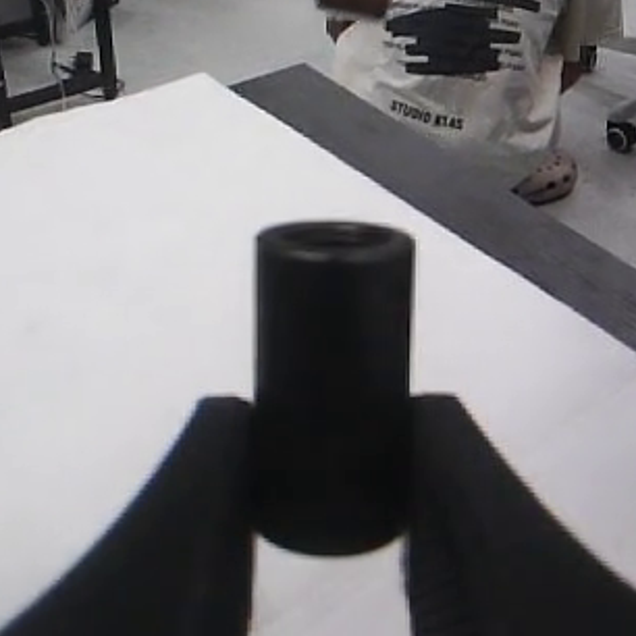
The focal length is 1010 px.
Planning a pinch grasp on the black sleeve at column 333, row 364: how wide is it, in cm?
Approximately 1.7 cm.

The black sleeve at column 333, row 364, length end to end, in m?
around 0.036 m

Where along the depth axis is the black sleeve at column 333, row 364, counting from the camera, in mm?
It's roughly 109 mm from the lens.

